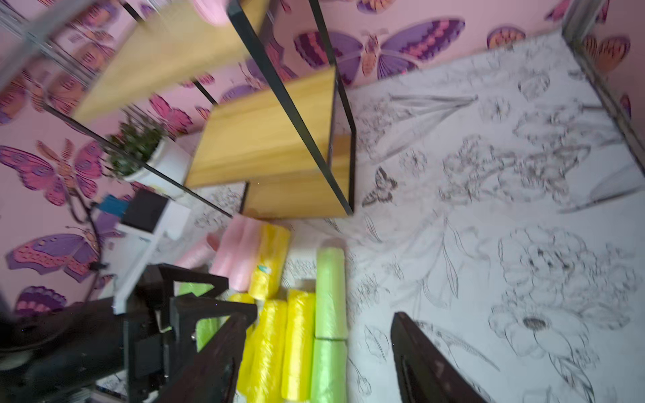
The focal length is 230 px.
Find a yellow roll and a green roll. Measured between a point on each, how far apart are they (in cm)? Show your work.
Yellow roll: pixel (301, 301), depth ≈ 38.5 cm
Green roll: pixel (330, 256), depth ≈ 40.1 cm
Difference across the image ≈ 8.4 cm
Depth difference = 40.1 − 38.5 = 1.6 cm
Straight-line distance = √(difference across the image² + depth difference²) = √(8.4² + 1.6²) = 8.6 cm
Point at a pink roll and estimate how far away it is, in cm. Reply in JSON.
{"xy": [245, 259], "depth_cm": 46.7}
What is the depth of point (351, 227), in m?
0.453
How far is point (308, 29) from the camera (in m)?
0.539
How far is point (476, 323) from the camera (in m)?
0.322
